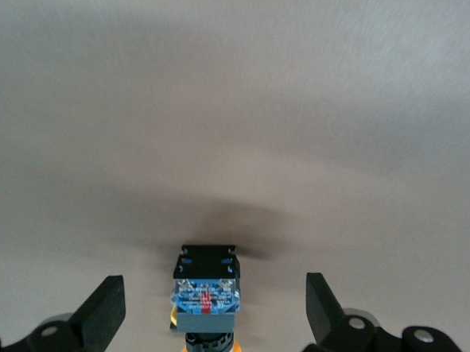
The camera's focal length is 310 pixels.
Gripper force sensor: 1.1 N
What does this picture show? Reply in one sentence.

A small component with black, blue and red parts sits near the bottom of the view between two dark gripper fingers, against a plain greyish surface.

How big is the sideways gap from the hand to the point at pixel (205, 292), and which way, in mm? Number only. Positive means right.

-6

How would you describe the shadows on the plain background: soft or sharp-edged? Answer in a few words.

Soft, blurry shadows

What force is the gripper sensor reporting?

The gripper force sensor reports 1.1 N.

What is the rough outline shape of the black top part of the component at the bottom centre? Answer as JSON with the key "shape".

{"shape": "rectangular"}

